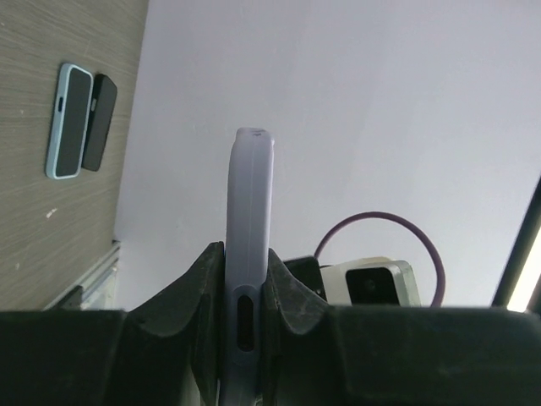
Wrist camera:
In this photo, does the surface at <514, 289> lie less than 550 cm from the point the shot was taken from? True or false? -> True.
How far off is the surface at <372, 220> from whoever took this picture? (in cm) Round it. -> Roughly 87 cm.
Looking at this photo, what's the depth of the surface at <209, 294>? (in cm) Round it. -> Roughly 9 cm.
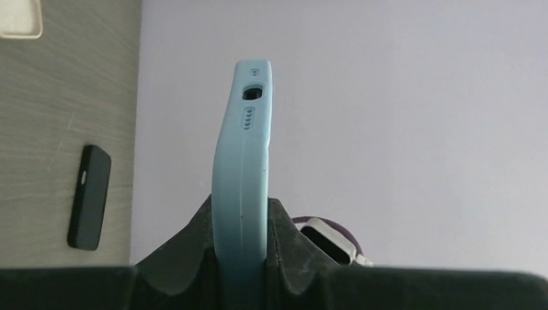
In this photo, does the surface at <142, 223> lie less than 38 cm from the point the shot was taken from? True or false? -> False.
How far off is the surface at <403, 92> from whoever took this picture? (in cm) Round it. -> Roughly 80 cm.
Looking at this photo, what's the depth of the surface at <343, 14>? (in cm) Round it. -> Roughly 80 cm.
